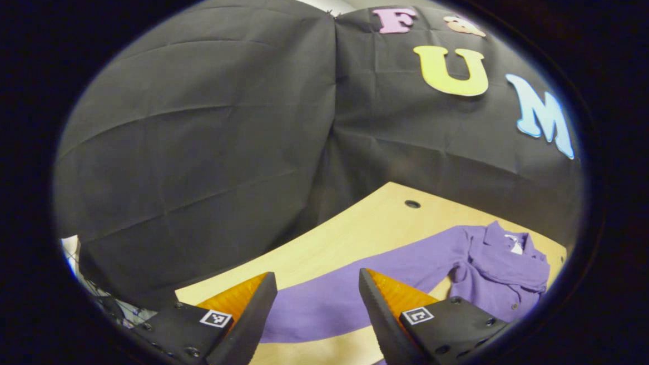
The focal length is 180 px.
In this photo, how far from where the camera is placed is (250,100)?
0.64 metres

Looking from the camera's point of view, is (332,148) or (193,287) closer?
(193,287)

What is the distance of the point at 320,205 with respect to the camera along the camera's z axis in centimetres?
110.5

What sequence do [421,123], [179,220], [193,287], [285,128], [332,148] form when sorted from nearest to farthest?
1. [193,287]
2. [179,220]
3. [421,123]
4. [285,128]
5. [332,148]

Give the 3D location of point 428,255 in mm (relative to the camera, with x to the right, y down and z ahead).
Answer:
(221, 169, 297)

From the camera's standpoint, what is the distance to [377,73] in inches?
28.34

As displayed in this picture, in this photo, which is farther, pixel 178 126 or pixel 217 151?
pixel 217 151

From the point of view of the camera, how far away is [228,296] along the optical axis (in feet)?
0.27

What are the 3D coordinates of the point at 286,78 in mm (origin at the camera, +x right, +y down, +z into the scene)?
(-180, -582, 721)

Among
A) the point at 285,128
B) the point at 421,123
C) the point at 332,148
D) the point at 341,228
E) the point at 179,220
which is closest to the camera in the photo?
the point at 341,228

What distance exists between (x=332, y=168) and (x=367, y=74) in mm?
660

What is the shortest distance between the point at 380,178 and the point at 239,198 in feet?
2.19

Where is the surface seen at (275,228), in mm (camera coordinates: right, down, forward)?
(-262, 275, 888)

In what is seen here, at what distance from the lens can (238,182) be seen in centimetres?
69.8

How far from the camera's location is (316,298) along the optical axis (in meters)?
0.21

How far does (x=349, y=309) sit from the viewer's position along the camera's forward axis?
191 millimetres

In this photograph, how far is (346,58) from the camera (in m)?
0.82

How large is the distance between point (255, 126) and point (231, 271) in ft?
2.14

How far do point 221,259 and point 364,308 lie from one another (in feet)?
2.54

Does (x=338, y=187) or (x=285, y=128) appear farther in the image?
(x=338, y=187)

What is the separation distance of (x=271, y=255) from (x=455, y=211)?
1.907 feet

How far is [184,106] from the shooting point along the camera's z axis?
1.479 feet

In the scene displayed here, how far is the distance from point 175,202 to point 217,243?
0.29 metres
